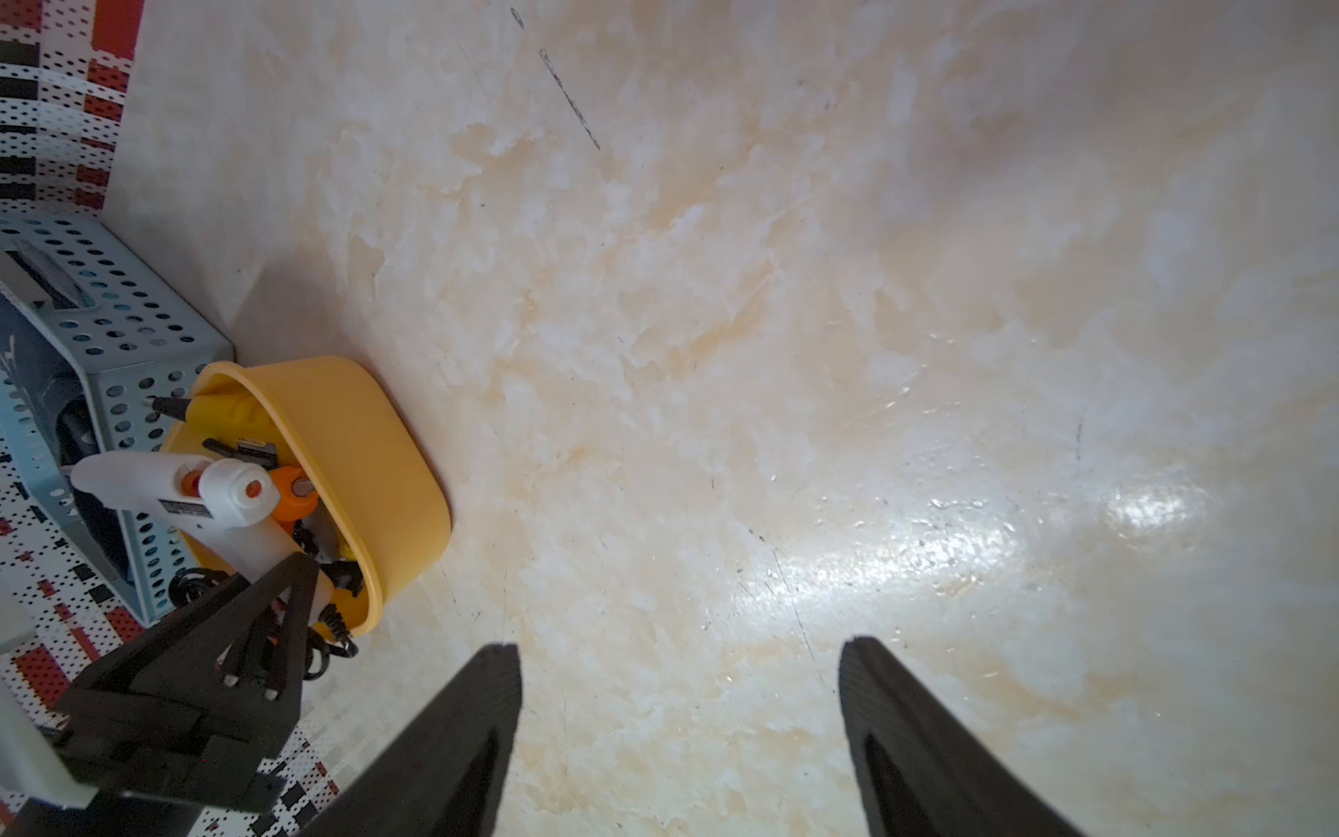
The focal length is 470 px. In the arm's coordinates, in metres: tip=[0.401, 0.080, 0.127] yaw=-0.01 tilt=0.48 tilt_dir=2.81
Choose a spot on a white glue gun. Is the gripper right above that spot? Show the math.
White glue gun: at (216, 498)
Where the gripper would land: (801, 457)
Gap right in the picture ≈ -0.284 m
Gap up in the picture ≈ -0.041 m
Picture right, in the arm's axes = (cos(yaw), sin(yaw)) = (cos(-0.01), sin(-0.01)) = (1.000, -0.010)
Picture up, in the arm's axes = (-sin(yaw), cos(yaw)) = (0.010, 1.000)
Move = gap right × picture right + gap up × picture up = -0.284 × (1.000, -0.010) + (-0.041) × (0.010, 1.000) = (-0.284, -0.038) m
Goal = tip + move = (0.401, 0.080) + (-0.284, -0.038) = (0.117, 0.042) m
Distance to move = √((-0.284)² + (-0.038)²) = 0.287 m
Lined up (within 0.02 m)? 0.287 ≥ 0.02, so no
